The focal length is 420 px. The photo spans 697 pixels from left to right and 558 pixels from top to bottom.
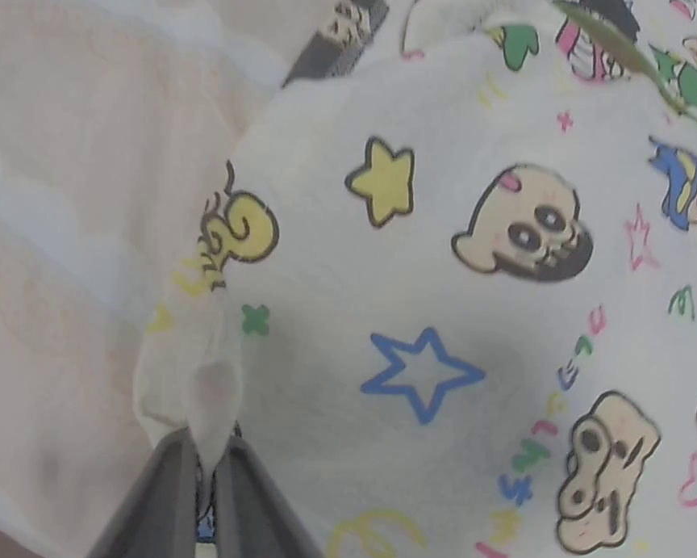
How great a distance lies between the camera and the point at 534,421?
118 mm

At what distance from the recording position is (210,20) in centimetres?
11.5

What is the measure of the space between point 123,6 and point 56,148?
0.198 feet

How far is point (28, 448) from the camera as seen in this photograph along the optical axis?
79 mm

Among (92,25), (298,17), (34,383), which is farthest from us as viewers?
(298,17)

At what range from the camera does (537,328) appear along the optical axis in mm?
118

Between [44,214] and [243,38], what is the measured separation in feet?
0.271

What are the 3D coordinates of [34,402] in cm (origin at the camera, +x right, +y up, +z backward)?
(-7.2, -3.3, -8.0)

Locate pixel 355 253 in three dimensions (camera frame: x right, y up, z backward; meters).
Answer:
(0.002, 0.006, -0.099)

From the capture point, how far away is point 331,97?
4.12 inches

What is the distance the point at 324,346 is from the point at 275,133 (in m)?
0.053

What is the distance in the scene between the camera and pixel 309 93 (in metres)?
0.106

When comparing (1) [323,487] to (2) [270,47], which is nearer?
(1) [323,487]

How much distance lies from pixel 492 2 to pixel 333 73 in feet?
0.241

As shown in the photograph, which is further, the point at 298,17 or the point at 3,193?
the point at 298,17

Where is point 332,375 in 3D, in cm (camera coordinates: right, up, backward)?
(-0.3, -2.1, -9.5)

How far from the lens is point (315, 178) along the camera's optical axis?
0.319ft

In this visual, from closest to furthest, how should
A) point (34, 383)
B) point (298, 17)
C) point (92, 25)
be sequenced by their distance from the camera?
1. point (34, 383)
2. point (92, 25)
3. point (298, 17)

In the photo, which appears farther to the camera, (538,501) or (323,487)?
(538,501)

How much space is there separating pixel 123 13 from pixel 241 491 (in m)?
0.142

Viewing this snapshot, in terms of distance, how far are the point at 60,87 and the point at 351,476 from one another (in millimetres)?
130

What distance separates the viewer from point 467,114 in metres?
0.115

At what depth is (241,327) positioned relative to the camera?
0.297ft
